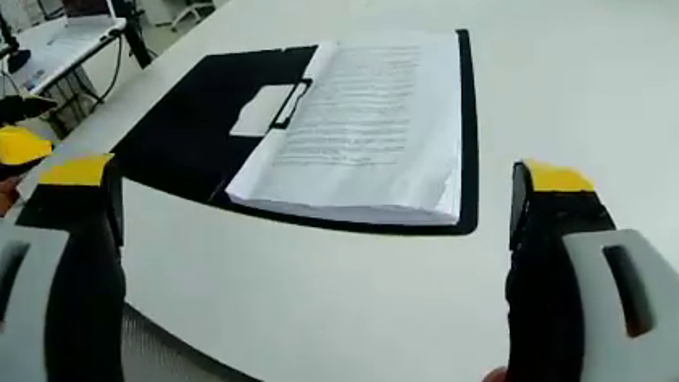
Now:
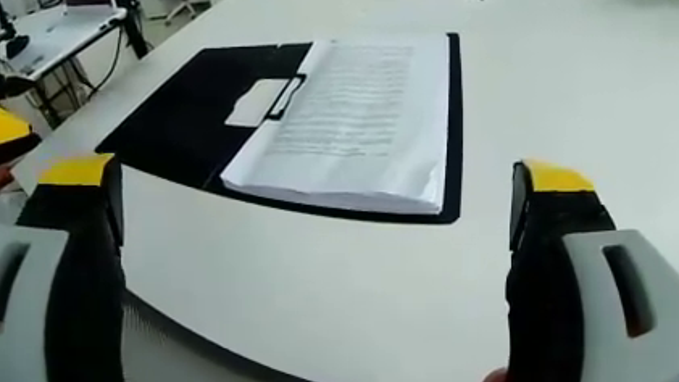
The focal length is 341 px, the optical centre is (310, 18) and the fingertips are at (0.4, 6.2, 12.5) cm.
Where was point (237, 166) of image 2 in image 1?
[243, 179]
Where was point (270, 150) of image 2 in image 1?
[276, 161]
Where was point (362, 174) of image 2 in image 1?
[372, 185]
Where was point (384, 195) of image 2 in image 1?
[396, 207]
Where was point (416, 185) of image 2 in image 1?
[430, 195]
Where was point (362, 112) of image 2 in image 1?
[370, 117]
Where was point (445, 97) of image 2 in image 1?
[457, 99]
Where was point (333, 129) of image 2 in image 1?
[341, 137]
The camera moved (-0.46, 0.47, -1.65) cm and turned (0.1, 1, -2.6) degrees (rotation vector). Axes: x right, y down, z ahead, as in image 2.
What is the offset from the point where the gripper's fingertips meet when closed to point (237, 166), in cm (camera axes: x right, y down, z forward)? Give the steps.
Match in image 1: (243, 179)
Lens distortion: too large to triangulate
Estimated depth ≈ 33.0 cm
Right of the camera ≈ -7.7 cm
Down from the camera ≈ 15.7 cm
From the fingertips = (right, down, depth) - fingertips = (-7.7, 15.7, 33.0) - (0.4, 6.2, 12.5) = (-8.1, 9.5, 20.5) cm
Is that point where the fingertips would close? no
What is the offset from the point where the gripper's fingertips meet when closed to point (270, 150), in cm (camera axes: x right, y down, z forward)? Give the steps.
Match in image 1: (276, 161)
Lens distortion: too large to triangulate
Estimated depth ≈ 34.2 cm
Right of the camera ≈ -4.3 cm
Down from the camera ≈ 14.1 cm
From the fingertips = (right, down, depth) - fingertips = (-4.3, 14.1, 34.2) - (0.4, 6.2, 12.5) = (-4.7, 7.9, 21.7) cm
Is that point where the fingertips would close? no
